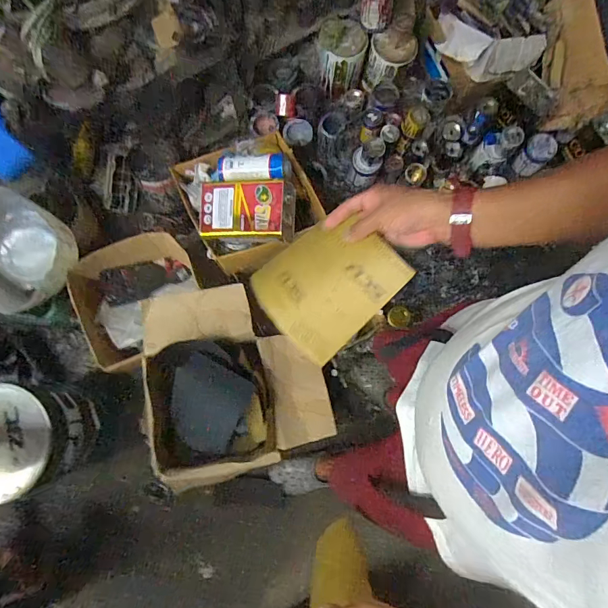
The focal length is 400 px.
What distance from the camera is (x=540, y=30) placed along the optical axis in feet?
4.230

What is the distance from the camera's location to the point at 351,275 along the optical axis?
1.764 feet

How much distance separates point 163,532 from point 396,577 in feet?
3.335

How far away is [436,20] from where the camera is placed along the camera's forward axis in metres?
1.359

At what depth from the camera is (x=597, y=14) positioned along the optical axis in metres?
1.277

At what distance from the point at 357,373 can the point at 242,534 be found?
62.3cm

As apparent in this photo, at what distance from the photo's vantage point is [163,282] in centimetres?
137.5

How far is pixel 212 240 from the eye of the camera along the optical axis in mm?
1169

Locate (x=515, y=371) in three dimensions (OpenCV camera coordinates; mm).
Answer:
(157, 50, 303)

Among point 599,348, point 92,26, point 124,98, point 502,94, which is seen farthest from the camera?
point 502,94

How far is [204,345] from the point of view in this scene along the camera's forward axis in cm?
120.4

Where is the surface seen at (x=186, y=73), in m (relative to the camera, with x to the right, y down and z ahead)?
(-0.358, -0.699, 1.215)

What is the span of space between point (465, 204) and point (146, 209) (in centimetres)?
129.6

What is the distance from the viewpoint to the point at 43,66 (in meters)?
1.024

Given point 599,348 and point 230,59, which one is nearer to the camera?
point 599,348

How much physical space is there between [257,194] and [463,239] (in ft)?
2.368

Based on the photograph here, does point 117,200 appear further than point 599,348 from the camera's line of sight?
Yes

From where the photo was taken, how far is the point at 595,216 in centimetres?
41.0

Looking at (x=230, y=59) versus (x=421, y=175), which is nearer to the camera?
(x=230, y=59)

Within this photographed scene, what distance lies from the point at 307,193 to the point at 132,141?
2.033ft

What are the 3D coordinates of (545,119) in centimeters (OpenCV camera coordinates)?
(80.7, -61.8, 135.0)

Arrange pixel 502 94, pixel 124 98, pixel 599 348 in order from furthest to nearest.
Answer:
1. pixel 502 94
2. pixel 124 98
3. pixel 599 348

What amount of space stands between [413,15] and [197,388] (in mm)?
1409
